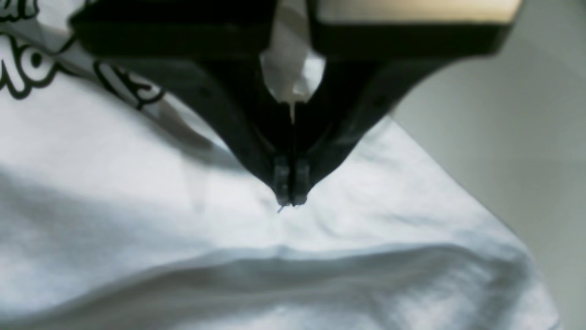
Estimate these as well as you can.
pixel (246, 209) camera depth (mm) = 164
